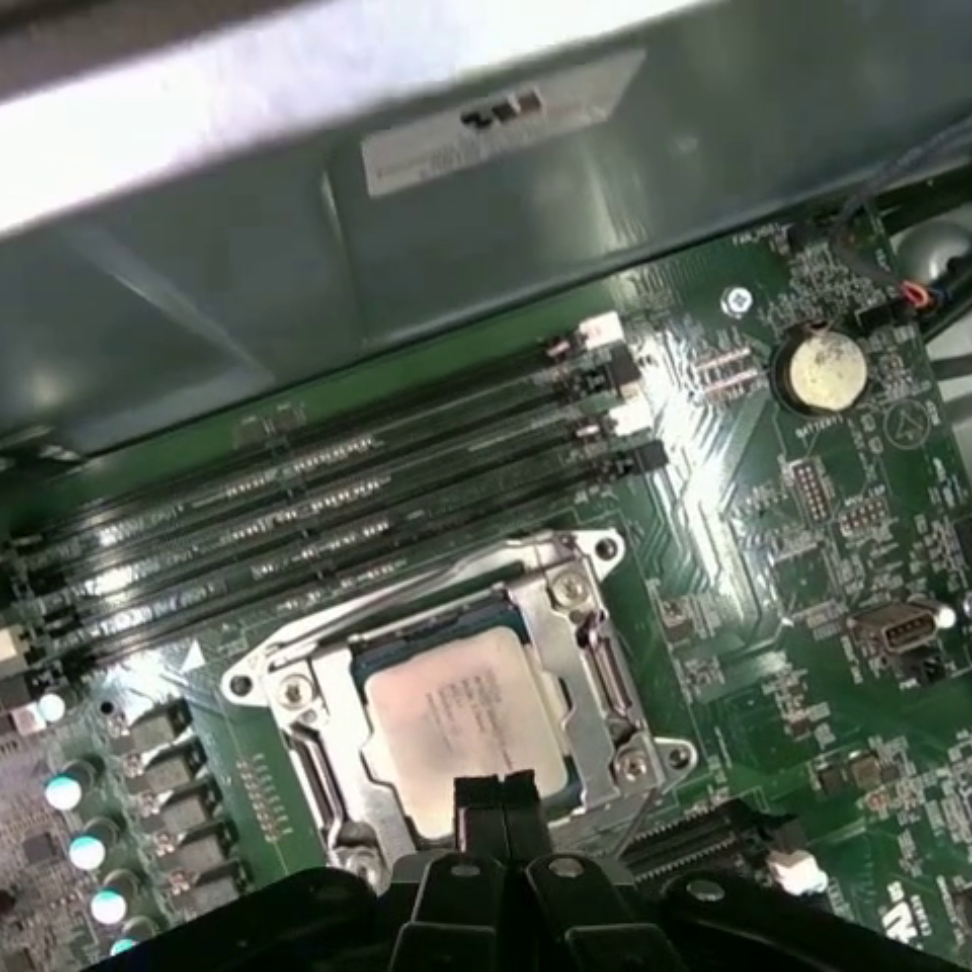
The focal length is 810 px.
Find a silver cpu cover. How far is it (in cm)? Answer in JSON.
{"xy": [493, 679], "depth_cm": 18.9}
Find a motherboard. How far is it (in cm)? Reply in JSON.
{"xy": [642, 541], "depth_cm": 19.9}
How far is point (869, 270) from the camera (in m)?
0.186
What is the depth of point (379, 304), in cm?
15.0
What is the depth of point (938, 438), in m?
0.205
